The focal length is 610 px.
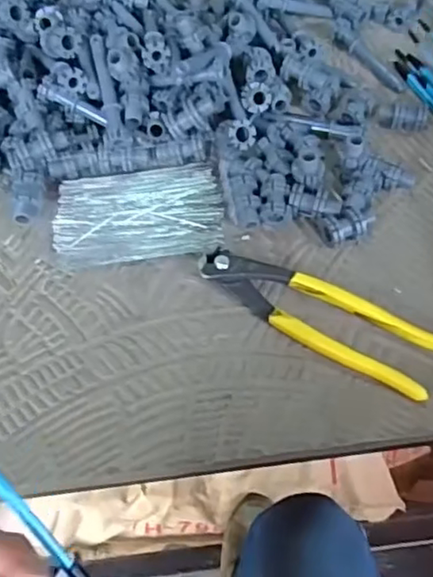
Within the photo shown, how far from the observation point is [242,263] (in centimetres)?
42.4

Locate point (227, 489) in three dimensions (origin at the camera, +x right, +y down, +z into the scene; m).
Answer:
(0.017, 0.295, 0.928)

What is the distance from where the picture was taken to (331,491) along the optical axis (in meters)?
0.931

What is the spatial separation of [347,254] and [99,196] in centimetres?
19.1

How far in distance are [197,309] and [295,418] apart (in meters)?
0.099

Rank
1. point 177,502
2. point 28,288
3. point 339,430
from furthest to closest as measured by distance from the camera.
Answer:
point 177,502 → point 28,288 → point 339,430

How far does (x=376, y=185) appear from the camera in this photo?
0.455 m

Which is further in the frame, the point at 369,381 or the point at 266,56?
the point at 266,56

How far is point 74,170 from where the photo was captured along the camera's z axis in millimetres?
469

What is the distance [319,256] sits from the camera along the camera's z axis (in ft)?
1.449

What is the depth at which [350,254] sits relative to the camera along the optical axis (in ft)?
1.449

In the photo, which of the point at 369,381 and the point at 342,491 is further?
the point at 342,491

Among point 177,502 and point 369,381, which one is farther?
point 177,502

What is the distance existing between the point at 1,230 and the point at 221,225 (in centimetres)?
16.4

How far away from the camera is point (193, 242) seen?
0.447 meters

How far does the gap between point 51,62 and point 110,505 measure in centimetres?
65.2

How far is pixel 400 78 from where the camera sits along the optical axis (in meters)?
0.531

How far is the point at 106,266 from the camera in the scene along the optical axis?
44.1cm

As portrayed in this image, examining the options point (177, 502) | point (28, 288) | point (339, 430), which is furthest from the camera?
point (177, 502)

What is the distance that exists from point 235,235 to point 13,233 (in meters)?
0.165

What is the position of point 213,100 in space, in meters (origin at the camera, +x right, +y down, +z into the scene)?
(-0.002, -0.150, 0.479)

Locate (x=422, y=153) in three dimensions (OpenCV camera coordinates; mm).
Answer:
(168, -110, 494)

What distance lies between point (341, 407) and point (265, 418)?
0.047 m
